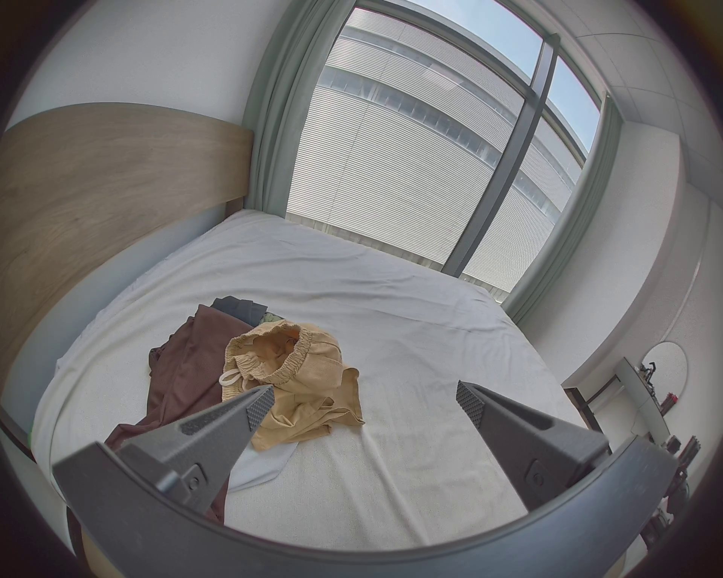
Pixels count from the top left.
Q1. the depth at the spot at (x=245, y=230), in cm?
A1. 82.4 centimetres

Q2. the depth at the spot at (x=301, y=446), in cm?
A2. 28.7 centimetres

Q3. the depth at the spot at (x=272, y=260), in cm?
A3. 71.4 centimetres

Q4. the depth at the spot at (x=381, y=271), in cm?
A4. 101.4 centimetres

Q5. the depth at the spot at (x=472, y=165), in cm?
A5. 115.2 centimetres

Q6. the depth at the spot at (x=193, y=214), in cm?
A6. 60.0 centimetres

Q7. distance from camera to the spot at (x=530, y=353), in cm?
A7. 89.0 centimetres

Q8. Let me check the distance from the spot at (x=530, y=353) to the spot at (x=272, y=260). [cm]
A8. 143.5 centimetres

